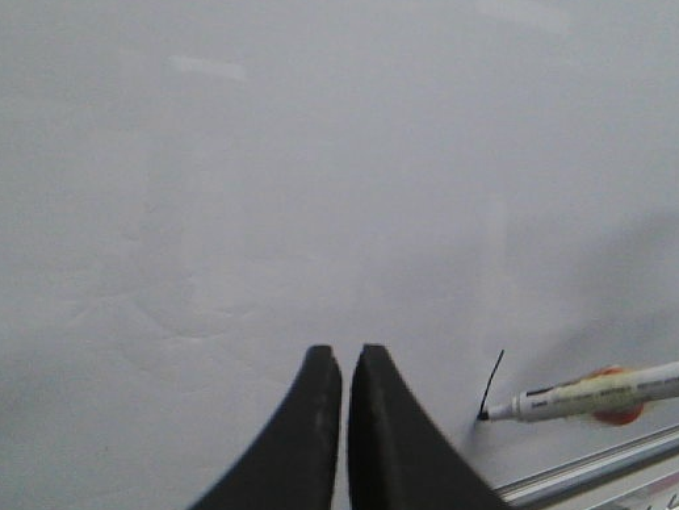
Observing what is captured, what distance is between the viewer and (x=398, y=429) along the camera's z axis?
0.09 m

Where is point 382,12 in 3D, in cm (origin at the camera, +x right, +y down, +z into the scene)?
(1.4, -8.0, 20.9)

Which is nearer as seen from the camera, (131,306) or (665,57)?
(131,306)

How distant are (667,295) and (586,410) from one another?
12.9 centimetres

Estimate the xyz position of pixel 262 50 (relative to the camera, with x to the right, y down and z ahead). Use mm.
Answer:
(-24, -63, 195)

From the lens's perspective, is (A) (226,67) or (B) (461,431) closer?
(A) (226,67)

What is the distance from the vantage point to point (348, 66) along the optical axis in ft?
0.70

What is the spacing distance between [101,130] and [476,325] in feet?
0.66

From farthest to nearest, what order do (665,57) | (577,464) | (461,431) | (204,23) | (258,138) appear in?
(577,464) > (461,431) > (665,57) > (258,138) > (204,23)

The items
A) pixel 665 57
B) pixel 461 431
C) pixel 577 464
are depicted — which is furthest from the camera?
pixel 577 464

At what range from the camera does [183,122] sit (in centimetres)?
19.4

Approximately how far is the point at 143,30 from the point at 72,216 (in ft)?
0.19

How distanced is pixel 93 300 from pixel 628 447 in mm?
409

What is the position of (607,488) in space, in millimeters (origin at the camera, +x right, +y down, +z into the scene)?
(204, 176, 507)

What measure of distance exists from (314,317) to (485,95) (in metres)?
0.11

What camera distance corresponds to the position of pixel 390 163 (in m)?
0.24

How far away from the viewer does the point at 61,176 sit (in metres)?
0.18

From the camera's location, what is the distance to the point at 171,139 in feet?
0.64

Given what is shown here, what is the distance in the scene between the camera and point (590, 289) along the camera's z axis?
0.35 metres

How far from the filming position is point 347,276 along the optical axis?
0.26m

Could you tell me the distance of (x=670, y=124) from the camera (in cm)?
32.0

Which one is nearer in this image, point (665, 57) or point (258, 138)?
point (258, 138)

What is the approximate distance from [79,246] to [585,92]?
213 millimetres
